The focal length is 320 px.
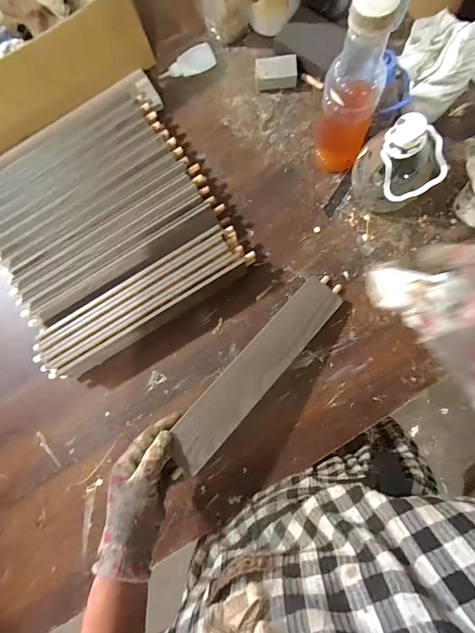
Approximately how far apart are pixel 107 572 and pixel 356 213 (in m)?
0.500

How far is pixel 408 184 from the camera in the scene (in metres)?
0.389

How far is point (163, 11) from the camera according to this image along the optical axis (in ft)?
1.660

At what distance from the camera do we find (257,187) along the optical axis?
47.8 cm

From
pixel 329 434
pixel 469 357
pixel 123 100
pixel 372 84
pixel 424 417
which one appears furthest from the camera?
pixel 424 417

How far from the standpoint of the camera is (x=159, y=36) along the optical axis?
0.527m

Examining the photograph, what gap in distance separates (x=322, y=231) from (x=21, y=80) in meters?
0.470

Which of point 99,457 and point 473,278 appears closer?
point 473,278

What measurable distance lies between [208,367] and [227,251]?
16.0cm

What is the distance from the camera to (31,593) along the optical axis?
0.429 m

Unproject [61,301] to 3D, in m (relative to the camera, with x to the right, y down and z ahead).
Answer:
(-0.238, -0.020, 0.437)

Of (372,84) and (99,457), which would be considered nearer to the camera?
(372,84)

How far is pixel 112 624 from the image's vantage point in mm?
283

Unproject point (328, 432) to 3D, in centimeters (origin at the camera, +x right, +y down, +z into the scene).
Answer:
(12.0, 15.2, 42.3)

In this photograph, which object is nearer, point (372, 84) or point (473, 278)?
point (473, 278)

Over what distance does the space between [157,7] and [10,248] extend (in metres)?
0.434

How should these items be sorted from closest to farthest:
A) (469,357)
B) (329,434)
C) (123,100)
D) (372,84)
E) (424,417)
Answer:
(469,357)
(372,84)
(329,434)
(123,100)
(424,417)

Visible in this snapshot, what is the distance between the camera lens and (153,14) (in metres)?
0.506

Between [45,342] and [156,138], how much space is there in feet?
1.044

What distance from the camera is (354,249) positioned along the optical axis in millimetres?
447

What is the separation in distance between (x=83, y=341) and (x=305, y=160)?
402 millimetres

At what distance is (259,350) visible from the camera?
1.338 feet

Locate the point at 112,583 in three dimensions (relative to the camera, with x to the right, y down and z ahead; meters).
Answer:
(-0.112, 0.238, 0.288)
